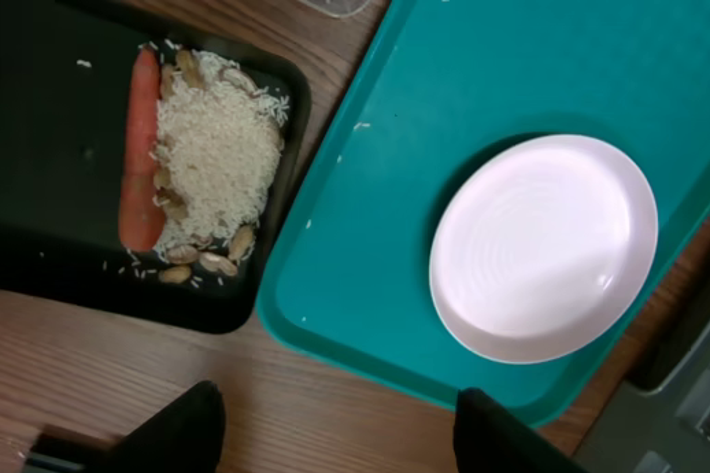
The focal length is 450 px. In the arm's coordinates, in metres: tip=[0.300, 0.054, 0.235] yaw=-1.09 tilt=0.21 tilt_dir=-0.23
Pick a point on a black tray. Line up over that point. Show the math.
Black tray: pixel (10, 137)
Spot straight below the gripper: (294, 199)
Gap right in the picture ~ -0.183 m
Gap up in the picture ~ 0.041 m
Picture right, in the arm's axes = (cos(yaw), sin(yaw)) = (cos(-1.09), sin(-1.09)) = (0.462, -0.887)
Picture up, in the arm's axes = (-sin(yaw), cos(yaw)) = (0.887, 0.462)
Move = gap right * picture right + gap up * picture up = -0.183 * (0.462, -0.887) + 0.041 * (0.887, 0.462) = (-0.048, 0.181) m
Target = tip + move = (0.300, 0.054) + (-0.048, 0.181) = (0.252, 0.235) m
Distance to move = sqrt((-0.048)**2 + 0.181**2) = 0.187 m
Lined up to begin with (within 0.02 m)? 0.187 >= 0.02, so no
